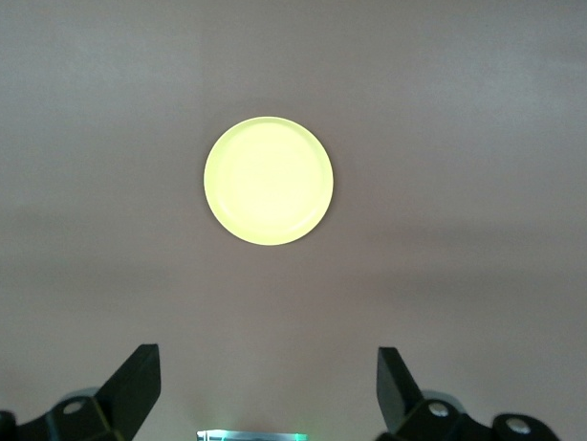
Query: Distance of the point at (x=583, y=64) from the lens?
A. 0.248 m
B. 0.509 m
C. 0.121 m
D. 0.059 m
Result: B
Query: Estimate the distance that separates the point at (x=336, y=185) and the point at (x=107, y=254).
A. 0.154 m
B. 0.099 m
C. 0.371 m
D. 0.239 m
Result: C
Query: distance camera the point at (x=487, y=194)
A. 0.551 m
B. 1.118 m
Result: A
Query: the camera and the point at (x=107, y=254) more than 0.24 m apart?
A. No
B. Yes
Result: B
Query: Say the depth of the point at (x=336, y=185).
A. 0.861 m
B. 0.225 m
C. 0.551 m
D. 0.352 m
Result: C
